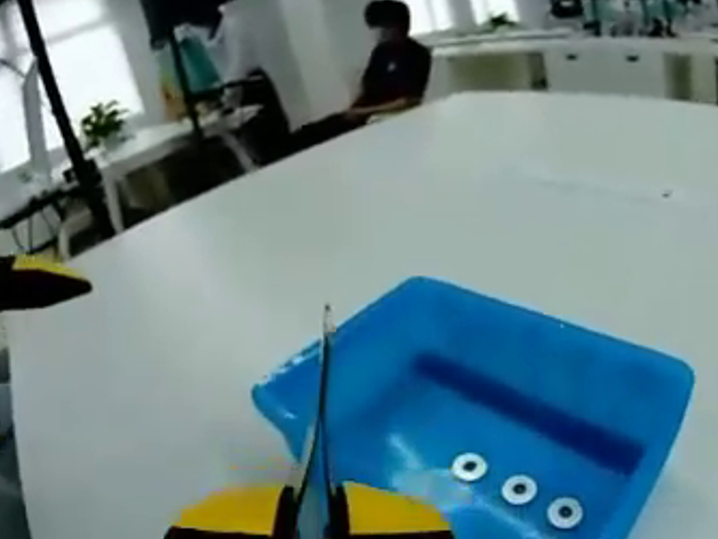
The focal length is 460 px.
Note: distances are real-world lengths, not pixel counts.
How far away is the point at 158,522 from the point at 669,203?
1.637 feet

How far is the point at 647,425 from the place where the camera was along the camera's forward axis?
163 millimetres

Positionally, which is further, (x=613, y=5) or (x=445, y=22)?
(x=445, y=22)

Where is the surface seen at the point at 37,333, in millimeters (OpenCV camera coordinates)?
(-361, 75, 420)

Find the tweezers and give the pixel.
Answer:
(322, 410)

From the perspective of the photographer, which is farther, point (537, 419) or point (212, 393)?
point (212, 393)

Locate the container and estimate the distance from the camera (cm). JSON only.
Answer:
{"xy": [486, 425], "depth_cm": 21.7}

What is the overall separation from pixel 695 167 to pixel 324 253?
47.2 centimetres

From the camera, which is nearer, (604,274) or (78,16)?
(604,274)

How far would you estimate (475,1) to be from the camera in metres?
5.080

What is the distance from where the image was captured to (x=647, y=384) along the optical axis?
16.3 centimetres

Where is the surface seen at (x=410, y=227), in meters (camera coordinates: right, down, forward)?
(0.053, -0.042, 0.457)

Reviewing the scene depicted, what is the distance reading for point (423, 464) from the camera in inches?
8.06

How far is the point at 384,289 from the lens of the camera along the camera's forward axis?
14.24 inches

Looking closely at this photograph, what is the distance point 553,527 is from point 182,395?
0.245 meters

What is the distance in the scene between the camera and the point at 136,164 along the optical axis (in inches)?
70.52

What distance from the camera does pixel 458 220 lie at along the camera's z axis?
0.448 meters

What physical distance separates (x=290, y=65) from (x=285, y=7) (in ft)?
2.269

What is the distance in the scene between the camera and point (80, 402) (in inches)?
11.71
